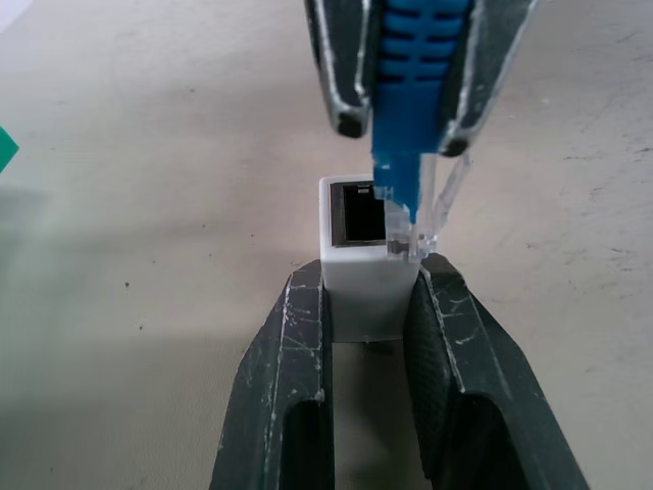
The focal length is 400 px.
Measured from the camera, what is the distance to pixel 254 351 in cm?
6.7

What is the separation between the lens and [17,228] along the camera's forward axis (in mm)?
114

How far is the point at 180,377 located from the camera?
86mm

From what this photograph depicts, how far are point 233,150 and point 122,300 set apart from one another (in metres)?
0.057

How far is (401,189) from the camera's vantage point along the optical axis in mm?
61

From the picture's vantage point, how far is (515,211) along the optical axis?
0.106 meters

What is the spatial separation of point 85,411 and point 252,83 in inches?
4.74

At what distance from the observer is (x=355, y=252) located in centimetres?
7.4

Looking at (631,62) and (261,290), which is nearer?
(261,290)

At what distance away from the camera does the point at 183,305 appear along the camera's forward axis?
96mm

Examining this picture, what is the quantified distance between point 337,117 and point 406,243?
2.8cm

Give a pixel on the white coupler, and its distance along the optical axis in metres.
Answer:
[357,251], 0.074 metres

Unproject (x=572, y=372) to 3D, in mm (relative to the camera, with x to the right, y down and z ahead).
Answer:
(49, 25, 80)

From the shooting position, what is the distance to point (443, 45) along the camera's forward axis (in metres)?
0.050

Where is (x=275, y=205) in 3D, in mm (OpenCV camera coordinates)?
(-14, -12, 114)

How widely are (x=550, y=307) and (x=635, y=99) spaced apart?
93 mm

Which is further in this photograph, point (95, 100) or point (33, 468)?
point (95, 100)
